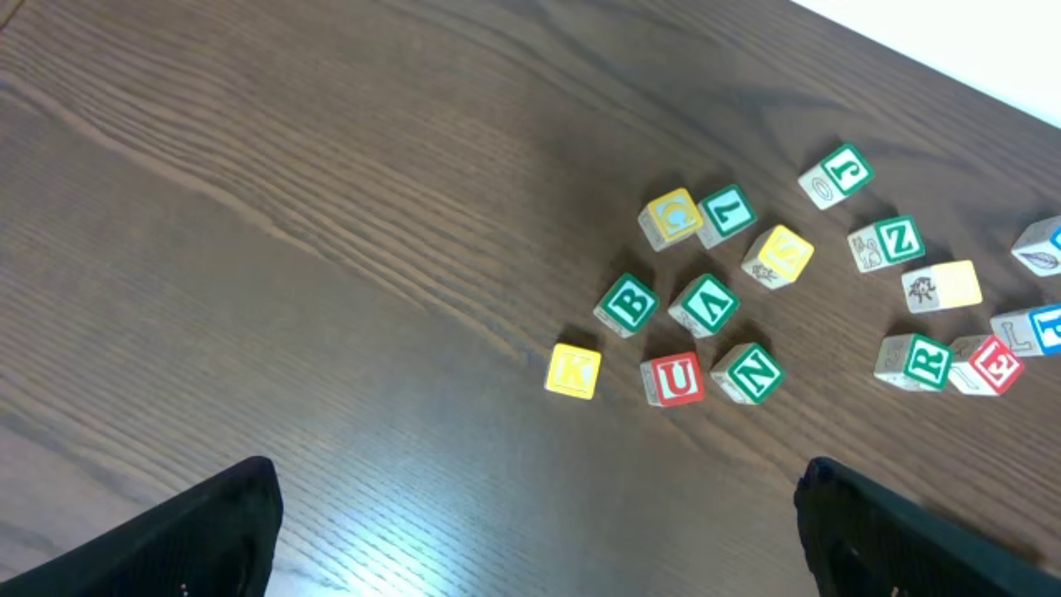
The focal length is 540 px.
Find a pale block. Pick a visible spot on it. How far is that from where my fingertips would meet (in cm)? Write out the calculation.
Where the fingertips would meet: pixel (529, 490), depth ≈ 9.5 cm
Pale block: pixel (940, 287), depth ≈ 36.1 cm
Forward = object depth - fingertip depth = 36.1 - 9.5 = 26.6 cm
Right of the fingertips ≈ 27.6 cm
Down from the fingertips ≈ -4.2 cm
Distance = √(forward² + right² + down²) = √(26.6² + 27.6² + (-4.2)²) = 38.6 cm
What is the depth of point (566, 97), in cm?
40.4
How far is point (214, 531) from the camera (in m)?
0.078
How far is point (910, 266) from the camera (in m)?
0.394
